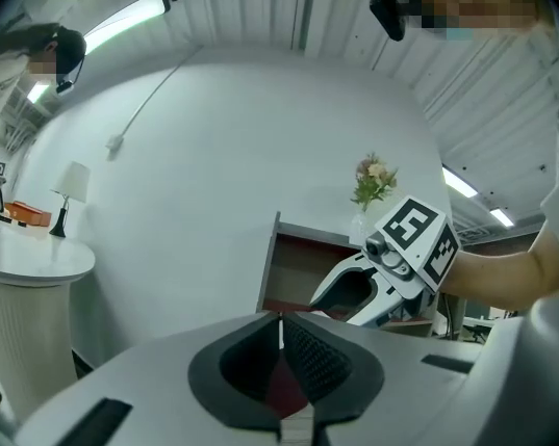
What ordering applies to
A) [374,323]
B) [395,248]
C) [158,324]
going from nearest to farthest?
[374,323]
[395,248]
[158,324]

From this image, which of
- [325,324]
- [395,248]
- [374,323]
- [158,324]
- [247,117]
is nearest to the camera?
[325,324]

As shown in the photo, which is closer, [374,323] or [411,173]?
[374,323]

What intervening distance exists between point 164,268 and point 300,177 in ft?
2.127

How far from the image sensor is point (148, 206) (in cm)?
58.0

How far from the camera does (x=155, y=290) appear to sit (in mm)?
489

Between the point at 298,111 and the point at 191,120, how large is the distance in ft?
1.916

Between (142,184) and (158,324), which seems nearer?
(158,324)

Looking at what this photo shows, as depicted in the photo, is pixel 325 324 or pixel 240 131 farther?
pixel 240 131

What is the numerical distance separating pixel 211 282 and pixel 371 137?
1018 millimetres

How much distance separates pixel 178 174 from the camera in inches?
24.57

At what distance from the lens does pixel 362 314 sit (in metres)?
0.140

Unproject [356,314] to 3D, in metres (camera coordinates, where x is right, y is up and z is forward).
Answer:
(0.084, -0.099, 0.144)

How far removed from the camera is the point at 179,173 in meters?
0.626

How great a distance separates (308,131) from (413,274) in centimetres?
76.6

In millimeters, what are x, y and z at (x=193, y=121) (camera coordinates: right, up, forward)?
(-470, 560, 720)

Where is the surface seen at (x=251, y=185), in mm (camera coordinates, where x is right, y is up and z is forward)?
(-112, 149, 613)

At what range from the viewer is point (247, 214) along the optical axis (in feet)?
1.904

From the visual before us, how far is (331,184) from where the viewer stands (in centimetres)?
62.8

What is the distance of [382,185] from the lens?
46.4 cm

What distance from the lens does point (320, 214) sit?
59.0 centimetres

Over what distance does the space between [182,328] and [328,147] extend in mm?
974

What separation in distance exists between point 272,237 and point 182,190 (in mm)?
465
